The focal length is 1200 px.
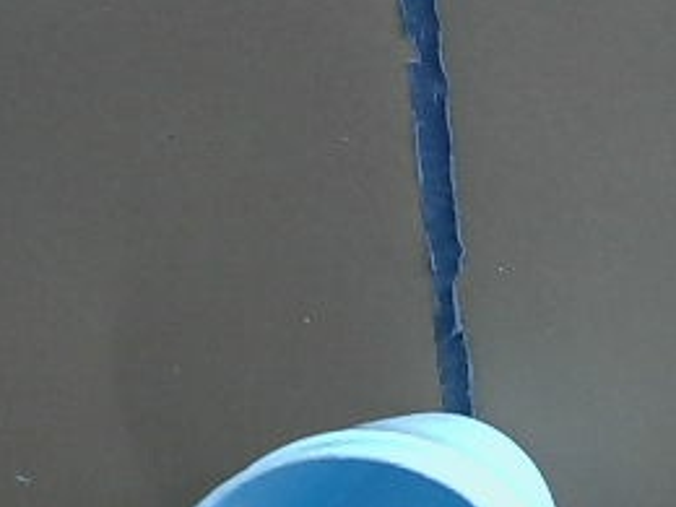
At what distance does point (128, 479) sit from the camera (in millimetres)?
326

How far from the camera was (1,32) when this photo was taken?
0.33m

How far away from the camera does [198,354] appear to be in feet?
1.05

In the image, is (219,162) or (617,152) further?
(219,162)

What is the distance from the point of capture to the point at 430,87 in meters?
0.30

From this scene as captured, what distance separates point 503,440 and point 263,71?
0.367 feet

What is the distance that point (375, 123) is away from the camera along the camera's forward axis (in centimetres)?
30.5

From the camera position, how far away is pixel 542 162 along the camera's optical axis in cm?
29.6

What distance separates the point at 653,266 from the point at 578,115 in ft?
0.14

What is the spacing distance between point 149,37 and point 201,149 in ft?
0.11

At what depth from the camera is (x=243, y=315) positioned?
0.32 metres

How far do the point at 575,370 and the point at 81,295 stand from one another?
0.13m

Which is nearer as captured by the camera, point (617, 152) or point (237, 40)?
point (617, 152)

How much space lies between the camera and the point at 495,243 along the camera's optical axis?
300 millimetres

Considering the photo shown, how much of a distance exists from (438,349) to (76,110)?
0.12 m

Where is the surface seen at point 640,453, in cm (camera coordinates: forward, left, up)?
(29.5, -7.4, -4.9)

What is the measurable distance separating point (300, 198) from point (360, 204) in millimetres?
16

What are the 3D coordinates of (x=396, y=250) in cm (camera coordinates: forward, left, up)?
(30.6, -1.5, 0.1)

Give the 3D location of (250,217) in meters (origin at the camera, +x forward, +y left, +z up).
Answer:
(0.314, 0.023, 0.010)

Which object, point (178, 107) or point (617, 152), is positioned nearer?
point (617, 152)

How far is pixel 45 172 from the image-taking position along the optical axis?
327 millimetres
